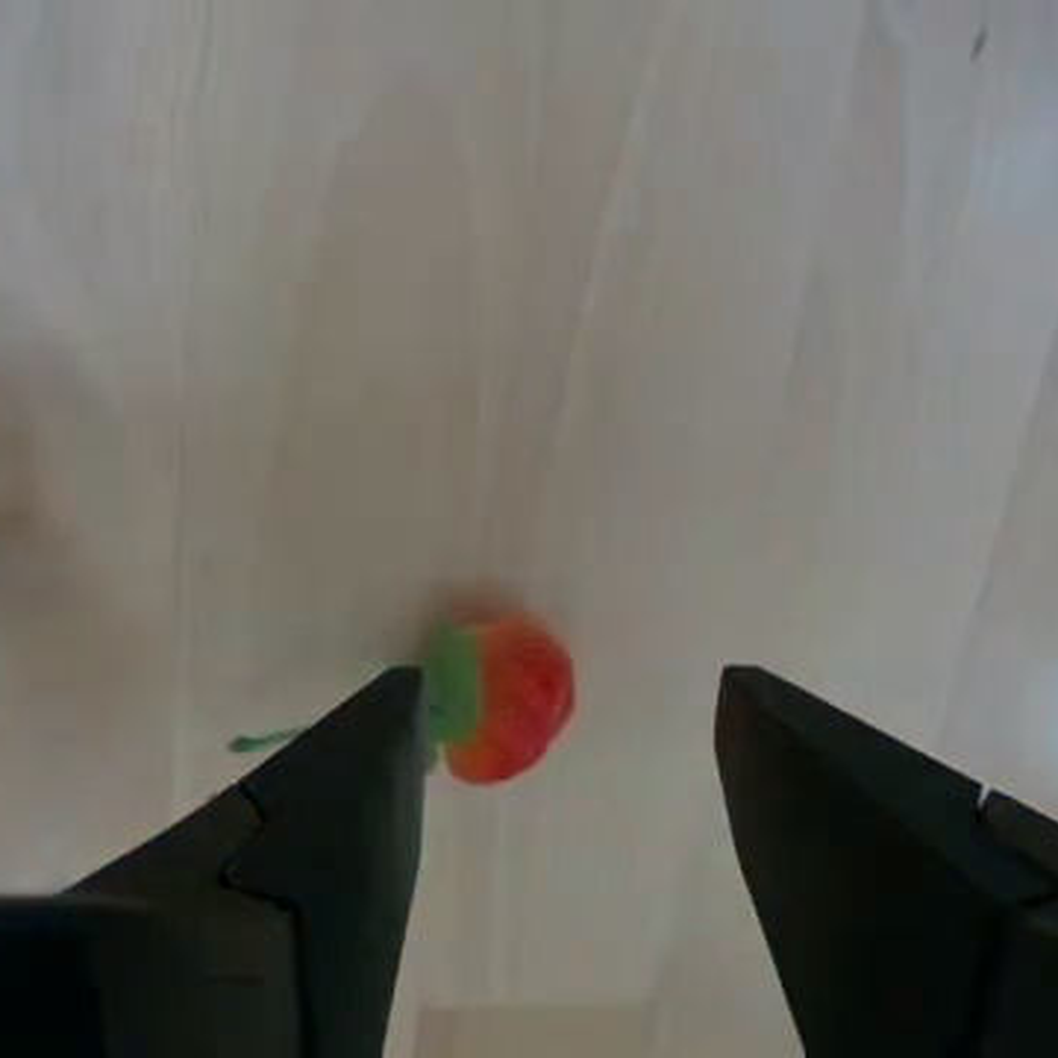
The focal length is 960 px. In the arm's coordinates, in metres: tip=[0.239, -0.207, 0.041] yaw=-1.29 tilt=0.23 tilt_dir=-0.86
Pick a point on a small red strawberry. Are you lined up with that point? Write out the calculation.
Small red strawberry: pixel (501, 697)
Spot straight below the gripper: (470, 598)
Error right in the image ≈ 0.001 m
Error up in the image ≈ -0.011 m
Image right, in the arm's axes = (cos(yaw), sin(yaw)) = (cos(-1.29), sin(-1.29)) = (0.277, -0.961)
Image up, in the arm's axes = (-sin(yaw), cos(yaw)) = (0.961, 0.277)
Move = error right × image right + error up × image up = 0.001 × (0.277, -0.961) + (-0.011) × (0.961, 0.277) = (-0.010, -0.004) m
Goal = tip + move = (0.239, -0.207) + (-0.010, -0.004) = (0.229, -0.211) m
Distance to move = √((-0.010)² + (-0.004)²) = 0.011 m
Lined up (within 0.02 m)? 0.011 < 0.02, so yes
